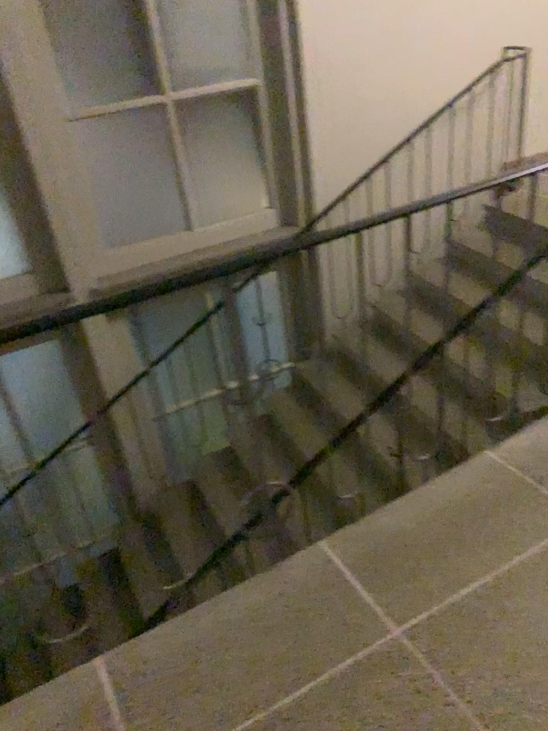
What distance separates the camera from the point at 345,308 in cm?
457

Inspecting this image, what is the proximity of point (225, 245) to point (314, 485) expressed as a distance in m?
2.12

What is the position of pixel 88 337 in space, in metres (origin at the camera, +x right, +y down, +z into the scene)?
(-1.23, -0.14, 4.07)

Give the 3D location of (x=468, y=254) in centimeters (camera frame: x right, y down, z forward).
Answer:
(131, -69, 409)

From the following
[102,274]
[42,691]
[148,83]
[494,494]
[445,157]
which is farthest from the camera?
[445,157]

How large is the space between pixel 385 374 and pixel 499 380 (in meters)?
0.81

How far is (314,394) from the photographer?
13.6 feet

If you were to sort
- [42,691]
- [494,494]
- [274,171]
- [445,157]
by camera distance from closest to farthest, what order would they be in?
[42,691]
[494,494]
[274,171]
[445,157]

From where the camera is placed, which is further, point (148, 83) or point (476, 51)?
point (476, 51)

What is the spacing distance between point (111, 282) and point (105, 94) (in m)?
1.13

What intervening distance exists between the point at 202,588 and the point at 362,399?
59.3 inches

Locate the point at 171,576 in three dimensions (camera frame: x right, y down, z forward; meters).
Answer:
(-0.63, 1.37, 3.81)

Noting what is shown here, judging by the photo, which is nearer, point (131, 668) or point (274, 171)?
point (131, 668)

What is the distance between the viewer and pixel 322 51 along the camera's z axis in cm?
386

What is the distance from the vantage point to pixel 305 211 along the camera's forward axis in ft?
14.0

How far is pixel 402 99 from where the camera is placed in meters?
4.29

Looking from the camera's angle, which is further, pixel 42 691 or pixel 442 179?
pixel 442 179

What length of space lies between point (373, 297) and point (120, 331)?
1820mm

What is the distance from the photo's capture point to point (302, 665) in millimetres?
1470

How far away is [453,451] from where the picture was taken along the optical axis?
324cm

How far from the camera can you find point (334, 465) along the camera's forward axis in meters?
2.70

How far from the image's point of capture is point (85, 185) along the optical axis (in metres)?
3.73

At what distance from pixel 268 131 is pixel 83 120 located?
120cm
